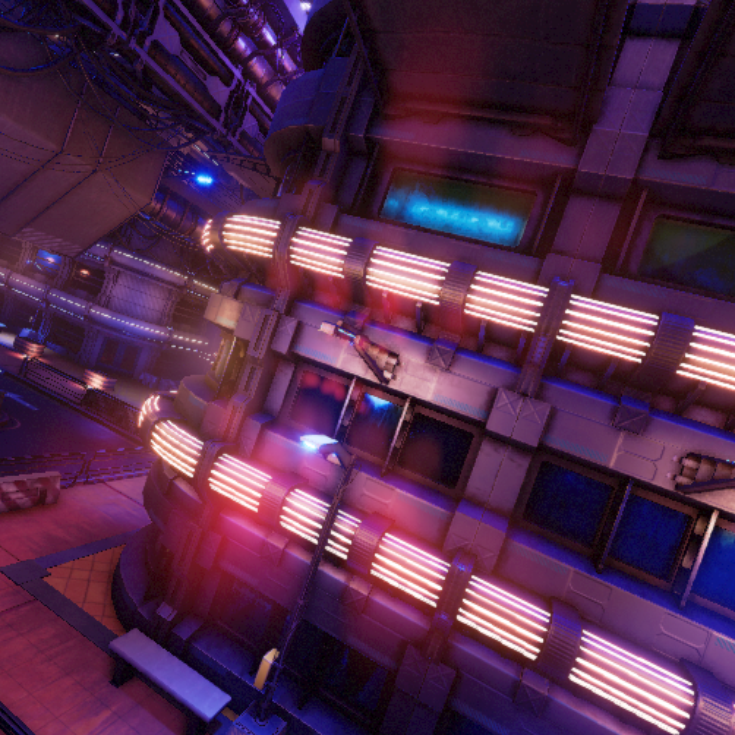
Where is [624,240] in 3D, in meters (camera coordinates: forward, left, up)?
(8.34, -4.46, 2.22)

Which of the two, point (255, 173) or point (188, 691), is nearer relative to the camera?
point (188, 691)

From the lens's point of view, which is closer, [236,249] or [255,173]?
[236,249]

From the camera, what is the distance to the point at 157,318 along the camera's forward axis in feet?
119

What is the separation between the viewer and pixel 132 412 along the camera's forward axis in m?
24.0

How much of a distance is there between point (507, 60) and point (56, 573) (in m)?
14.4

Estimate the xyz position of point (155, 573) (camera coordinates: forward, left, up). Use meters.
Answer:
(10.30, 4.74, -4.57)

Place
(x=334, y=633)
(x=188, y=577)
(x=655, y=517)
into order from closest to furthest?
(x=655, y=517) → (x=334, y=633) → (x=188, y=577)

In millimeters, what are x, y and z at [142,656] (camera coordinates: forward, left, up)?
(8711, 4249, -5431)

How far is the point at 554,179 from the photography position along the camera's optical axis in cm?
869

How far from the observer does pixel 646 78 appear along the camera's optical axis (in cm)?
845

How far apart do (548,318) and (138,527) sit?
13.7 meters

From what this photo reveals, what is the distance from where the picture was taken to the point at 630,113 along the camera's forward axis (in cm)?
795

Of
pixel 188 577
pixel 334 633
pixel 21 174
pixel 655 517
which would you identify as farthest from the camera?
pixel 21 174

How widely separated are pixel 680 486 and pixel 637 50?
7.58 meters

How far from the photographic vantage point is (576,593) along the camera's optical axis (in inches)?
300

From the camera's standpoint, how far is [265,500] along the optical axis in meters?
8.41

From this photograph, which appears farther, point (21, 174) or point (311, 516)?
point (21, 174)

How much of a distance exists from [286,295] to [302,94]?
15.4 feet

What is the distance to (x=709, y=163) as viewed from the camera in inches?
301

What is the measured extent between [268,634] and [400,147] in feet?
33.9

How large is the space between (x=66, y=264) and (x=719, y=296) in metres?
41.9

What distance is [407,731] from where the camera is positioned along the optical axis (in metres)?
8.58
